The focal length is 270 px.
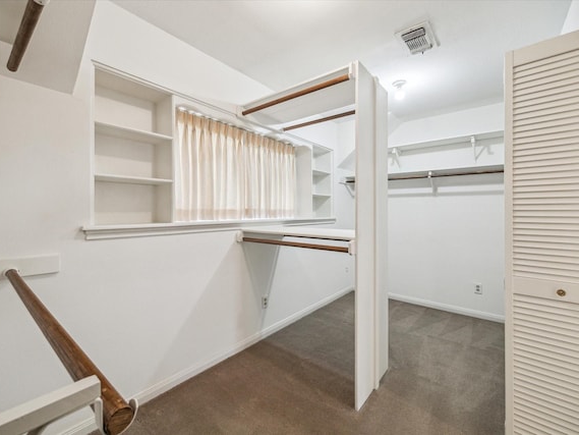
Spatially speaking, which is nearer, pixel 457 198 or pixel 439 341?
pixel 439 341

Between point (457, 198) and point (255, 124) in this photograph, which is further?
point (457, 198)

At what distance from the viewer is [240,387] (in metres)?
1.97

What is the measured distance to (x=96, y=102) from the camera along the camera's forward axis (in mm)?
1720

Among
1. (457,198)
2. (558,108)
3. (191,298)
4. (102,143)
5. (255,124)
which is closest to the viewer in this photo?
(558,108)

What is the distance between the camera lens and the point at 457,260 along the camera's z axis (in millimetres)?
3551

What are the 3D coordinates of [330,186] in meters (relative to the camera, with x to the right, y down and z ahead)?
(0.58, -0.44, 3.90)

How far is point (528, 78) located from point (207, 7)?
6.23 ft

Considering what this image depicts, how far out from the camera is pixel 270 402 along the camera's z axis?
72.1 inches

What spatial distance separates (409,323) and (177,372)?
2.55 meters

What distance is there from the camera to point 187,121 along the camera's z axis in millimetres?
2118

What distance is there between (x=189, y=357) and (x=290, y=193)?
78.9 inches

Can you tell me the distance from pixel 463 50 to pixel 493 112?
140 cm

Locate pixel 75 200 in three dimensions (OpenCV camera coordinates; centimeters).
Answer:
(-124, -10, 148)

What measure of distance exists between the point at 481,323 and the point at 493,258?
78 cm

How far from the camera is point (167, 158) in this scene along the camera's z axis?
195 centimetres

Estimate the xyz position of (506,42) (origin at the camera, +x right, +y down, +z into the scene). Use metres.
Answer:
(1.74, -1.41, 2.23)

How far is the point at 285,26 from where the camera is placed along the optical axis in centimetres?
197

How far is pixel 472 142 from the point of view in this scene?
333cm

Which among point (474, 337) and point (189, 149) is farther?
point (474, 337)

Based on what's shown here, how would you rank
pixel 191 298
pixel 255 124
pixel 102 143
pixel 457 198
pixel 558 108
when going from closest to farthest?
pixel 558 108
pixel 102 143
pixel 191 298
pixel 255 124
pixel 457 198

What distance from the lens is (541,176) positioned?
1322mm

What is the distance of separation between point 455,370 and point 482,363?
1.03 feet
